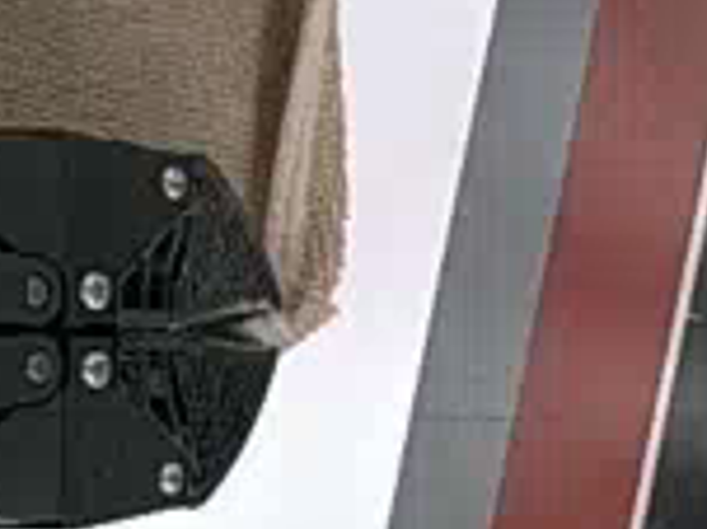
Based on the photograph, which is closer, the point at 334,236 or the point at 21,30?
the point at 21,30

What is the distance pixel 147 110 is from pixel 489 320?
1788mm

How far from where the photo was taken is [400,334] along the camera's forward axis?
1.359ft

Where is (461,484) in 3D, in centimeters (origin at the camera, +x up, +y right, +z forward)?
(-44.7, 21.8, 206.0)

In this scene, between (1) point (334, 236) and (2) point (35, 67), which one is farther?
(1) point (334, 236)

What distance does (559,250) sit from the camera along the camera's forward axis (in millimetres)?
2249

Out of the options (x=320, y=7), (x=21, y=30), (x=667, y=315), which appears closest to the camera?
(x=21, y=30)

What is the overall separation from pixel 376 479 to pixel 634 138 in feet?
7.243

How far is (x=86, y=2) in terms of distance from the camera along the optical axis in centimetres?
28.7

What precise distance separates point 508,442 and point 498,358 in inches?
8.43

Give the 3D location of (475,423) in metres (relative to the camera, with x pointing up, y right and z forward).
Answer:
(-0.325, 0.249, 2.072)

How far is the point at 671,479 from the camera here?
3.111m

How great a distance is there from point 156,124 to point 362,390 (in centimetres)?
13.9

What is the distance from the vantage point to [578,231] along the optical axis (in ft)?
7.564

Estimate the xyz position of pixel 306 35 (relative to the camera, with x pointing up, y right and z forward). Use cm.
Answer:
(7.2, -1.3, 33.9)

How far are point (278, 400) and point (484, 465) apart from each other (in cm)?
183.4

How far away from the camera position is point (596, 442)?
2600 millimetres

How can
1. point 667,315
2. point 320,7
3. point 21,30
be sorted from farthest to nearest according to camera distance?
point 667,315 > point 320,7 > point 21,30

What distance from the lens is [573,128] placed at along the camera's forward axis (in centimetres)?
221.1

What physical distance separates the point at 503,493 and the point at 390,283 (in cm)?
192.1

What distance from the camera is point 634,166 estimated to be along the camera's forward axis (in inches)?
98.60

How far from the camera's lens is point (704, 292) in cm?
307.6
